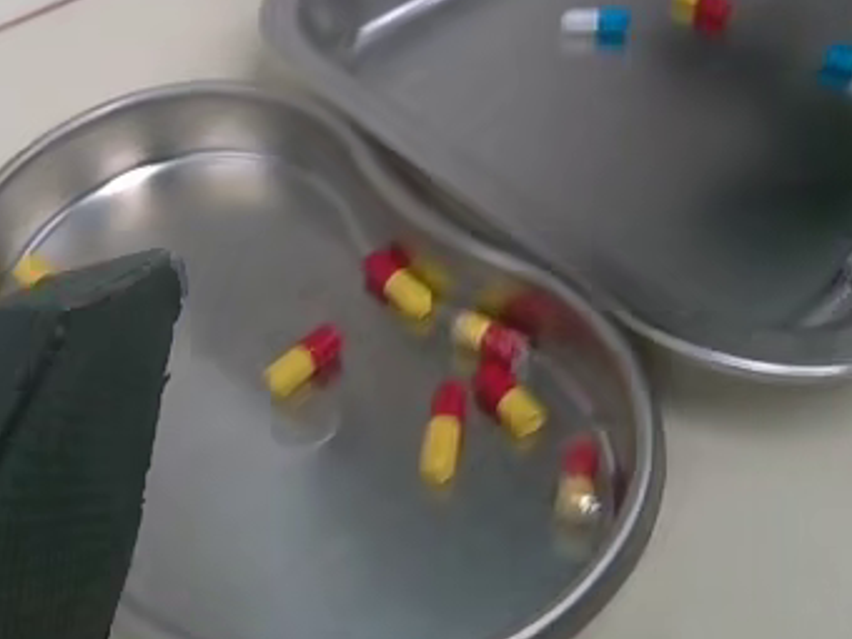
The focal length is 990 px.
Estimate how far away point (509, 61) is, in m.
0.315
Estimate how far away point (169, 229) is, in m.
0.261
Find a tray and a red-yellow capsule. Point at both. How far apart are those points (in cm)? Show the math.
Tray: pixel (306, 577), depth ≈ 19.2 cm
Red-yellow capsule: pixel (444, 429), depth ≈ 20.9 cm
Offset across the image ≈ 3.7 cm
Depth offset = 20.9 - 19.2 = 1.7 cm
Distance = √(offset across the image² + depth offset²) = √(3.7² + 1.7²) = 4.1 cm
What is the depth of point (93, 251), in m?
0.254
